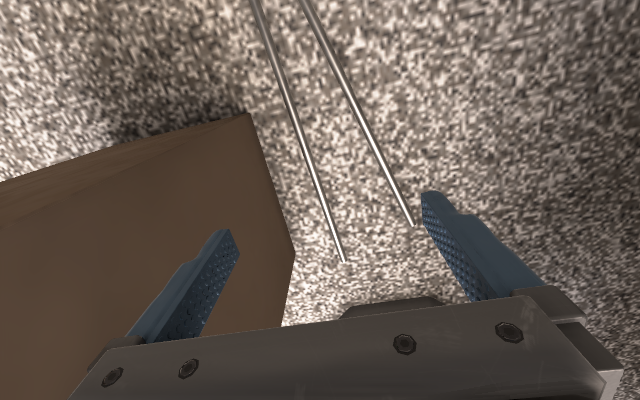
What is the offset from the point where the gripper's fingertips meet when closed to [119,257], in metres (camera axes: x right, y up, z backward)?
(-0.124, -0.020, -0.006)

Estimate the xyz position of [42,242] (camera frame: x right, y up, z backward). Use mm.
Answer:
(-130, -20, -123)

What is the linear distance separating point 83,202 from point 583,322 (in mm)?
213

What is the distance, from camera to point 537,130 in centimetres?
44.2

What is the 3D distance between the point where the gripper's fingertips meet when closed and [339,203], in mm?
363

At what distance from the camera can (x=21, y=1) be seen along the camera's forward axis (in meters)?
0.392

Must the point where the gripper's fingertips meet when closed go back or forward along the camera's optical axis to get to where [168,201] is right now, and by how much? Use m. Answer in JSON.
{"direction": "forward", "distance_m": 0.057}

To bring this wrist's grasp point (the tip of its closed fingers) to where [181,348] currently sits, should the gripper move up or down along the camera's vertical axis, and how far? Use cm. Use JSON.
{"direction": "down", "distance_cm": 2.4}

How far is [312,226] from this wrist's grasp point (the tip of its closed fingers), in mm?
389

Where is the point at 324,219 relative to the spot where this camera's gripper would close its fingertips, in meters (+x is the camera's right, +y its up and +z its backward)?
(0.007, -0.025, -0.378)

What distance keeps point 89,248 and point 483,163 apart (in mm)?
538

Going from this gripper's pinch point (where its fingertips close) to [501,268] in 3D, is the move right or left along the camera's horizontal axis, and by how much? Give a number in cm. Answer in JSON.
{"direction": "right", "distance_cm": 5.5}

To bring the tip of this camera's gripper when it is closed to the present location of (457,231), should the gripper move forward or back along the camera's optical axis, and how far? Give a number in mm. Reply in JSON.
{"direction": "back", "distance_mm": 48}

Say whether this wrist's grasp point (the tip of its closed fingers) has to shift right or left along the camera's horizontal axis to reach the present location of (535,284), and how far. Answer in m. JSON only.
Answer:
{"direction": "right", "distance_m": 0.060}

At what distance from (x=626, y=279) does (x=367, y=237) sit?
0.569 m

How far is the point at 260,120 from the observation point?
453 millimetres

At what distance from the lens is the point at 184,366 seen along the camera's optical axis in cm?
6.3

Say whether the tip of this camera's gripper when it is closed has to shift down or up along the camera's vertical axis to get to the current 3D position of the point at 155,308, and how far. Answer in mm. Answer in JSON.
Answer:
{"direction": "down", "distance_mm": 28}

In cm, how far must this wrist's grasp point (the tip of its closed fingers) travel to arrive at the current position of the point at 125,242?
12.6

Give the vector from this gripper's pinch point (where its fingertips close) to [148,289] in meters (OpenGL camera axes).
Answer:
(-0.117, -0.045, -0.023)
